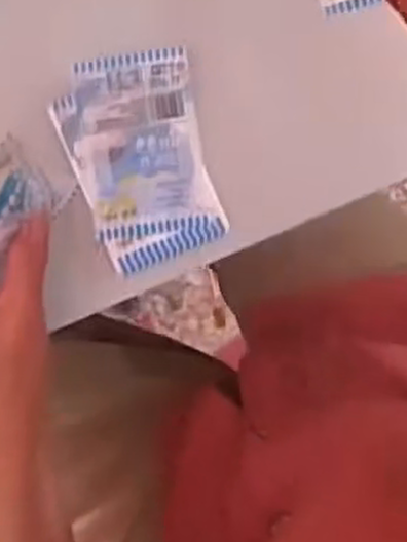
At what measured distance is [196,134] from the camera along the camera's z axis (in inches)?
18.04

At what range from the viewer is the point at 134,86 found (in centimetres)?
45.4

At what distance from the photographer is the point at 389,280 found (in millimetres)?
553

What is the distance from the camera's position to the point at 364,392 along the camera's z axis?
490 mm

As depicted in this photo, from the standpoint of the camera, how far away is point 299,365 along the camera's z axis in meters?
0.549

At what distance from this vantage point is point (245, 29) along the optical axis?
45.3 cm

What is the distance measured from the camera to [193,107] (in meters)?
0.457

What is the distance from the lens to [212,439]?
53.0cm

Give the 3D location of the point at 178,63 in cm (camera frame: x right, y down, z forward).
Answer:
(-1.4, -11.8, 45.3)

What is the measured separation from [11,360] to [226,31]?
0.217 metres

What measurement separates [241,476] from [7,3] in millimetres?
313

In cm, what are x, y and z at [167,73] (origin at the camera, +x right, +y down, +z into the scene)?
(-2.1, -11.3, 45.3)

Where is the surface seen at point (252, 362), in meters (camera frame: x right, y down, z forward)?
(0.032, 0.061, 0.574)

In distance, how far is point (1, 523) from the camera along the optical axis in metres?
0.434

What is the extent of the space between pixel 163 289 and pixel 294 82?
660 millimetres
